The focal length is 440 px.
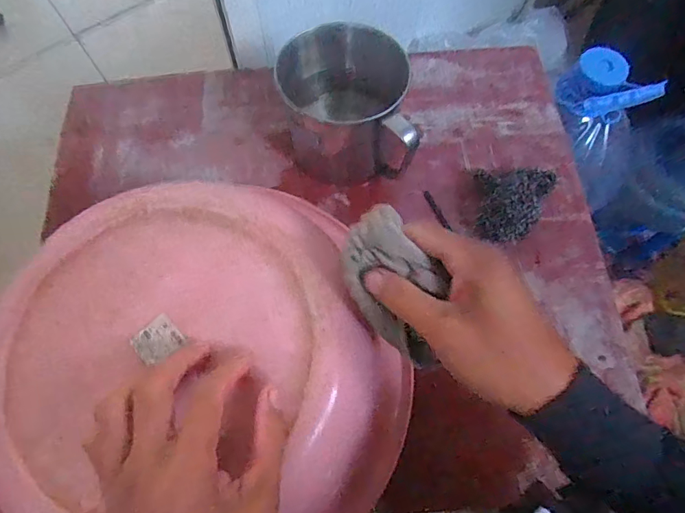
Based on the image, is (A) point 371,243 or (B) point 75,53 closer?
(A) point 371,243

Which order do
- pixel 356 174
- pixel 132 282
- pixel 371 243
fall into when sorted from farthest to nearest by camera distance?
pixel 356 174 → pixel 132 282 → pixel 371 243

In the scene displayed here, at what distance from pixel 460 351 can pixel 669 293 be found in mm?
795

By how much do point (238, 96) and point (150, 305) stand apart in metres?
0.318

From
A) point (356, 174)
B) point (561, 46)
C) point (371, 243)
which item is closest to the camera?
point (371, 243)

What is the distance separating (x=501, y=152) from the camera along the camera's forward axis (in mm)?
508

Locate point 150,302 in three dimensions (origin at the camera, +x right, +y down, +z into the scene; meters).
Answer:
(-0.139, 0.033, 0.322)

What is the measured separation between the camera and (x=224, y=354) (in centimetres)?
29.6

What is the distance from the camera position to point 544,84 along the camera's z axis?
0.524 m

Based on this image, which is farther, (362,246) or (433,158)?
(433,158)

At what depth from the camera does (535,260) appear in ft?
1.494

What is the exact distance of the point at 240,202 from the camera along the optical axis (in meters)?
0.351

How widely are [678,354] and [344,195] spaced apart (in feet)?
2.472

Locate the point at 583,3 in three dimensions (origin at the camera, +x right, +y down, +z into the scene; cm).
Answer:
(49.4, -52.1, 91.4)

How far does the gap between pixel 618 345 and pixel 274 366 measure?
343 millimetres

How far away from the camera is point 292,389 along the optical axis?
29.6cm

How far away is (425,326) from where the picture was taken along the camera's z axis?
26.5 cm

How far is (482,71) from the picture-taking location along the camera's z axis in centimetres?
54.0

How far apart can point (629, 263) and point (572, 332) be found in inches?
19.53

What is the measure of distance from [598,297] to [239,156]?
40.8 cm

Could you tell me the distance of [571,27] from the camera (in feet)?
3.186

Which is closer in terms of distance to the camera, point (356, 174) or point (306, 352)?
point (306, 352)

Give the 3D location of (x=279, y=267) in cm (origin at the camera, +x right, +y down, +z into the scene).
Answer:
(-4.6, 0.8, 32.3)
